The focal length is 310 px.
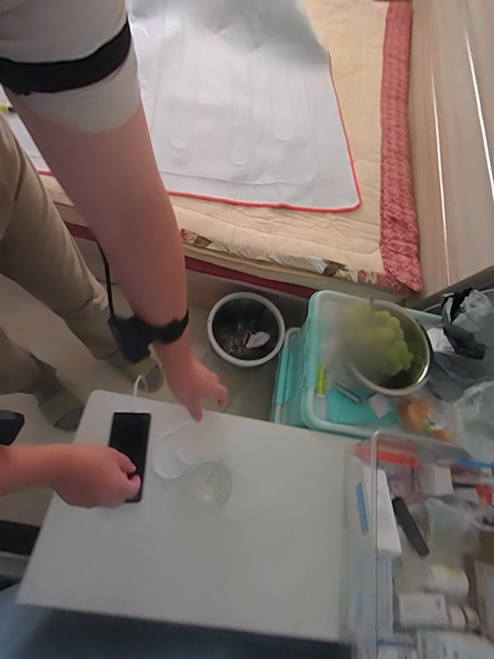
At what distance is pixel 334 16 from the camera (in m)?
1.591

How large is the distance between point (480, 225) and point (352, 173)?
17.97 inches

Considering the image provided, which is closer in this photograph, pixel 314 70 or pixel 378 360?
pixel 378 360

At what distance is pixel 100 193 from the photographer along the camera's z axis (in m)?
0.306

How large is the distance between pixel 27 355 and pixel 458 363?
3.416 ft

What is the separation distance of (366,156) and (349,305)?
2.257 feet

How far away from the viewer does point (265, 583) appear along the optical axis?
0.565 m

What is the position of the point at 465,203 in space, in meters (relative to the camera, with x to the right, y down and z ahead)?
(0.612, -0.354, 0.880)

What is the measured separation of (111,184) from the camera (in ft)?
0.999

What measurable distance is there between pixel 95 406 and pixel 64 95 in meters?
0.516

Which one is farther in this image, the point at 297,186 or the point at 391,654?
the point at 297,186

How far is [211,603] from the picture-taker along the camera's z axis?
0.531m

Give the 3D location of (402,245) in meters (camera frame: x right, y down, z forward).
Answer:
(0.473, -0.256, 0.960)

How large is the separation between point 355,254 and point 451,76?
0.889m

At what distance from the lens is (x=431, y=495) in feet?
1.935

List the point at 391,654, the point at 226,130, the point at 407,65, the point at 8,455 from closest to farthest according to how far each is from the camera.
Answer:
1. the point at 8,455
2. the point at 391,654
3. the point at 226,130
4. the point at 407,65

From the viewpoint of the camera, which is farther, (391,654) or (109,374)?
(109,374)

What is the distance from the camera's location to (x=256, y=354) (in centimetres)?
107.6

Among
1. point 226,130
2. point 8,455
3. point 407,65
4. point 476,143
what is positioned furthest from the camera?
point 407,65

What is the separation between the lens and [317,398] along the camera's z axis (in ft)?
2.215

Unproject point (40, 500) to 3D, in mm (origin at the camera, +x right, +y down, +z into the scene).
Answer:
(-582, 481, 887)

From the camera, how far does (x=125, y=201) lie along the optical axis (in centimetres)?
32.0

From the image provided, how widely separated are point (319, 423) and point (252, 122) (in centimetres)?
105.4
